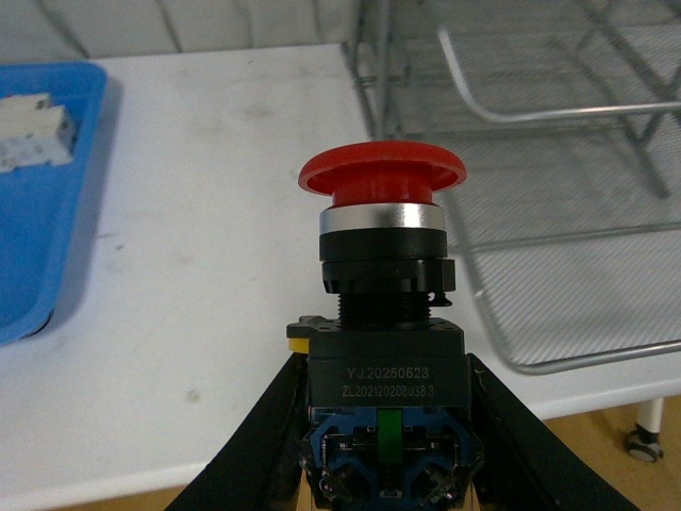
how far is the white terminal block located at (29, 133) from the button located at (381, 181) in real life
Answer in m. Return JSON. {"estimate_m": 0.443}
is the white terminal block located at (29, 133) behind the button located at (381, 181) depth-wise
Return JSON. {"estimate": true}
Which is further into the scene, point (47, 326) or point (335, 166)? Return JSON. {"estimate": "point (47, 326)"}
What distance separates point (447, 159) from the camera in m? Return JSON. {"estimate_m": 0.080}
